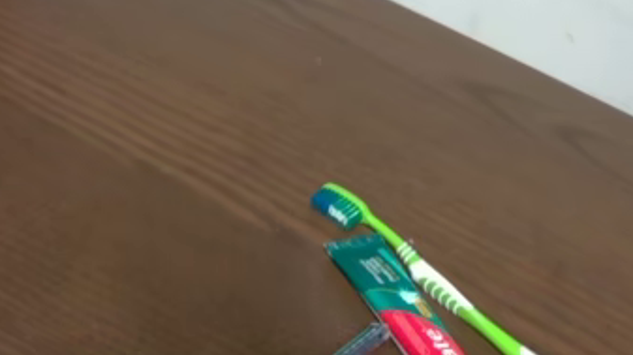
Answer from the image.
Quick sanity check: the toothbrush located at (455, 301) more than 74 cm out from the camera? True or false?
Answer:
false
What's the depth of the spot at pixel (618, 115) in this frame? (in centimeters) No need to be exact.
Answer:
54 cm
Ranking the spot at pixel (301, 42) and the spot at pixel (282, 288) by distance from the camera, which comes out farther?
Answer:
the spot at pixel (301, 42)
